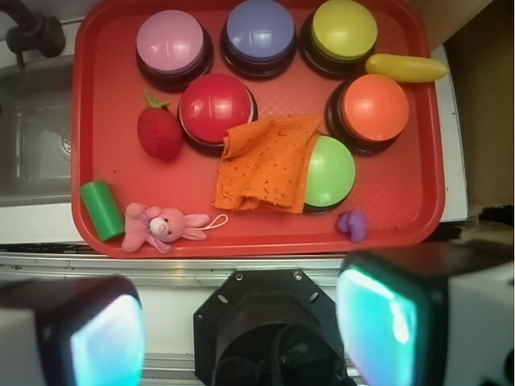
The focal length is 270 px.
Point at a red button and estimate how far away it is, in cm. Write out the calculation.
Position in the image: (216, 107)
Endpoints: (184, 129), (243, 84)
Size in pixels = √((243 − 184)² + (129 − 84)²) = 74 px
Real size ≈ 7.4 cm
Distance = focal length × real size / size in pixels = 270 × 7.4 / 74 = 27.0 cm
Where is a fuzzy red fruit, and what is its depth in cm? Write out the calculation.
Position in the image: (158, 133)
Endpoints: (138, 121), (181, 132)
Size in pixels = √((181 − 138)² + (132 − 121)²) = 44 px
Real size ≈ 4.2 cm
Distance = focal length × real size / size in pixels = 270 × 4.2 / 44 = 25.8 cm
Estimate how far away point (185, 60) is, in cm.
26.3
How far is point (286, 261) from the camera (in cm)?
27.8
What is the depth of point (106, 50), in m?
0.291
